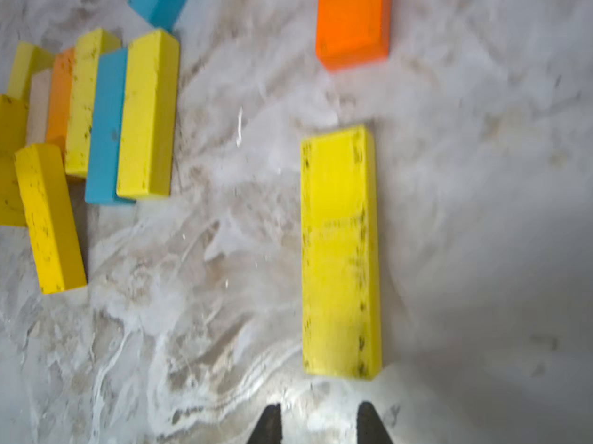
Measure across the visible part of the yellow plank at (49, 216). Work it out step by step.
Actual size ~ 3.1 cm
Opposite edges: (27, 221), (72, 213)
Apparent size = sqrt((72 - 27)**2 + (221 - 213)**2) = 46 px
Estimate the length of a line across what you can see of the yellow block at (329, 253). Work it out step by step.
Actual size ~ 3.0 cm
Opposite edges: (302, 254), (377, 252)
Apparent size = sqrt((377 - 302)**2 + (254 - 252)**2) = 75 px
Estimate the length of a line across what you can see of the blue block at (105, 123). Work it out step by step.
Actual size ~ 9.3 cm
Opposite edges: (103, 54), (109, 204)
Apparent size = sqrt((109 - 103)**2 + (204 - 54)**2) = 150 px
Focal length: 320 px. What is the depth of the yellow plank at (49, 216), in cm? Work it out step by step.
Depth = focal length * actual size / apparent size = 320 * 3.1 / 46 = 21.6 cm
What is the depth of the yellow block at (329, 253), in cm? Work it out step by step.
Depth = focal length * actual size / apparent size = 320 * 3.0 / 75 = 12.8 cm
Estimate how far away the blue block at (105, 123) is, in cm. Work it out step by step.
Depth = focal length * actual size / apparent size = 320 * 9.3 / 150 = 19.8 cm
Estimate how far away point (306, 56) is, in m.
0.15
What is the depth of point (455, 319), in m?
0.12
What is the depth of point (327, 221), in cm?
12.5
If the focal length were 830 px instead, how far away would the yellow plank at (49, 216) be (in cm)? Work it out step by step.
Depth = focal length * actual size / apparent size = 830 * 3.1 / 46 = 55.9 cm
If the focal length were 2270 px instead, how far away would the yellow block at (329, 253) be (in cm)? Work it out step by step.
Depth = focal length * actual size / apparent size = 2270 * 3.0 / 75 = 90.8 cm
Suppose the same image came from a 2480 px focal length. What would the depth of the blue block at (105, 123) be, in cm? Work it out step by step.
Depth = focal length * actual size / apparent size = 2480 * 9.3 / 150 = 153.8 cm
